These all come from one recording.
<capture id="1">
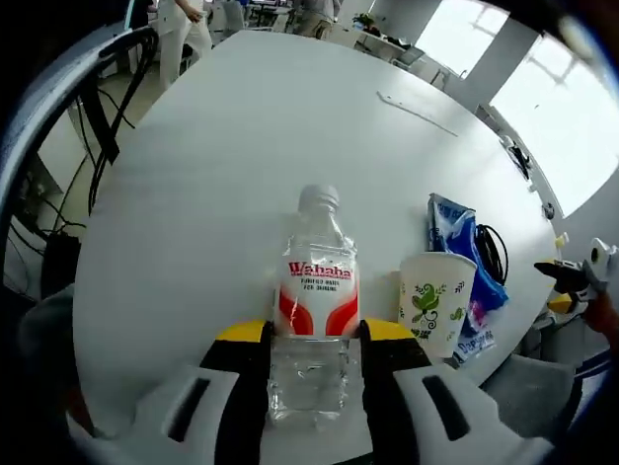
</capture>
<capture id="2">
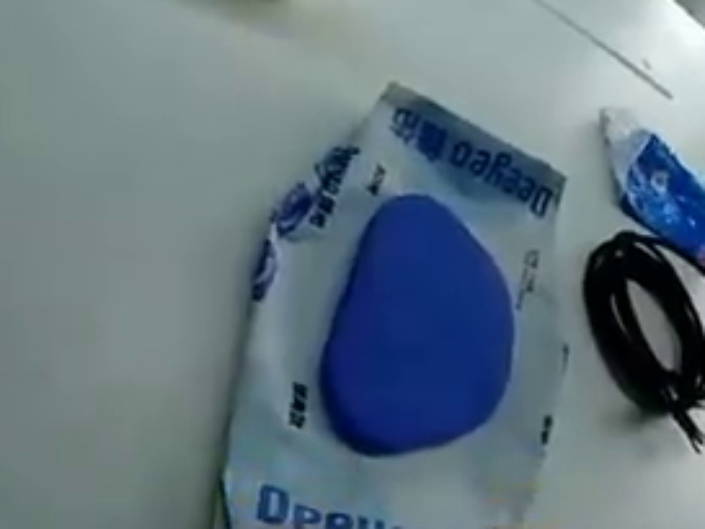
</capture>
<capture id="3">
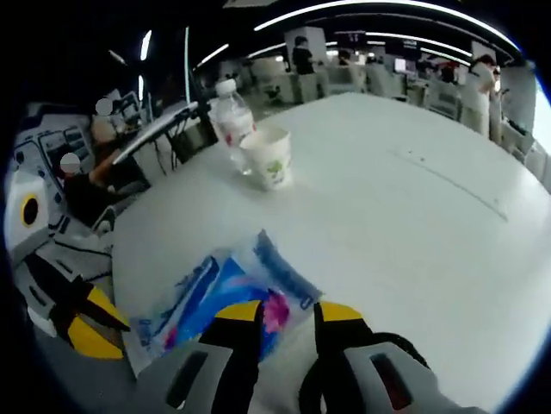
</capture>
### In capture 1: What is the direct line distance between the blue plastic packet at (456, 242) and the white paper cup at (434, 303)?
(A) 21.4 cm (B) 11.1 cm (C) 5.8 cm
B

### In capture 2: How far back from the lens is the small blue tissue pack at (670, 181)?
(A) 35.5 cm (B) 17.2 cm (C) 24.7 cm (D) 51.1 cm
A

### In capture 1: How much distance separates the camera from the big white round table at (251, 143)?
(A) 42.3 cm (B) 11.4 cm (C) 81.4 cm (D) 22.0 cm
D

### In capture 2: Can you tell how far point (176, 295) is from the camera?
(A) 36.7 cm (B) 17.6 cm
B

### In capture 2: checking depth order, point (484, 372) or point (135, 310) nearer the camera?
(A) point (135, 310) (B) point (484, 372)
A

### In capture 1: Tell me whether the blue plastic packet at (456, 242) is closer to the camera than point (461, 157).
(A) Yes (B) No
A

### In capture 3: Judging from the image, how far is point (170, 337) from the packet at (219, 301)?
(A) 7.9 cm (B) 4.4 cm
A

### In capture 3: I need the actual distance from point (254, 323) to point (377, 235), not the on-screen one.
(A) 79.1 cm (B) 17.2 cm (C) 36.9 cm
B

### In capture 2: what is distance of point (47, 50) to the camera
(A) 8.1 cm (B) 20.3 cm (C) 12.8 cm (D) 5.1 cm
B

